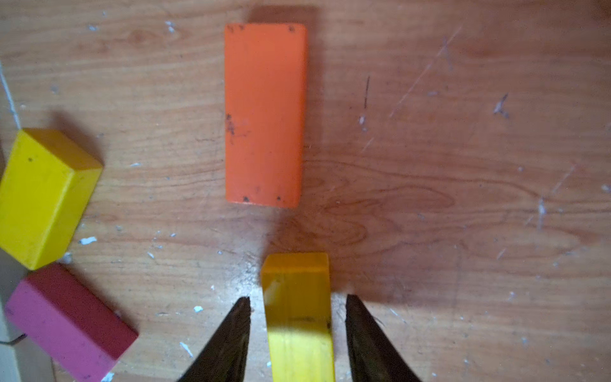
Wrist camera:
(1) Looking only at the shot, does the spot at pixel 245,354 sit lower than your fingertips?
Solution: yes
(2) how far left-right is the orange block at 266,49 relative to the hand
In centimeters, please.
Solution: left by 1.2 cm
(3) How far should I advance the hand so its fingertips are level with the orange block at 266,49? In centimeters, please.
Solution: approximately 2.5 cm
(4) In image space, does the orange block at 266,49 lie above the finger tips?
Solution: yes
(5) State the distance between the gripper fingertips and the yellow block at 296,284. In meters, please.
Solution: approximately 0.018 m
